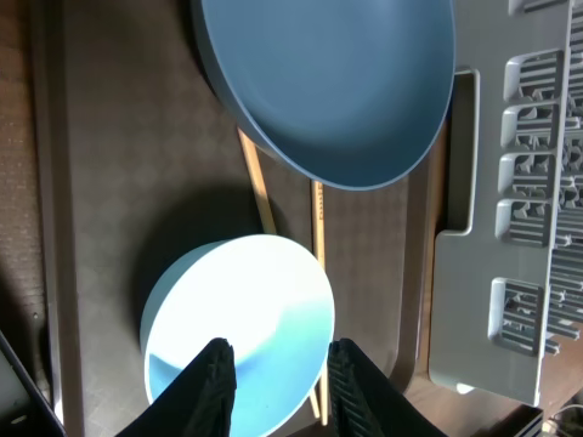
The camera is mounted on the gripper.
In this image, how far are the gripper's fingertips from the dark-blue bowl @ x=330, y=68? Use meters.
It's 0.241m.

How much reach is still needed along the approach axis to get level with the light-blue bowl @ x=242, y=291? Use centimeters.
Approx. 14.0cm.

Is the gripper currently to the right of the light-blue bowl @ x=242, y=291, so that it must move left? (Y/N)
Y.

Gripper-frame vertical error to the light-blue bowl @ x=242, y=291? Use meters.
It's 0.084m down in the gripper's frame.

